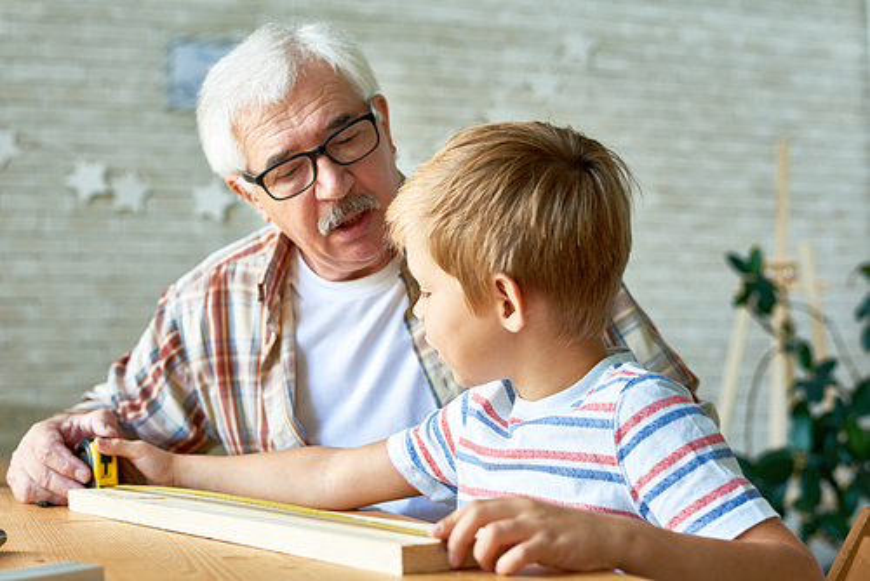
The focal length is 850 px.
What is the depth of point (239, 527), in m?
0.816
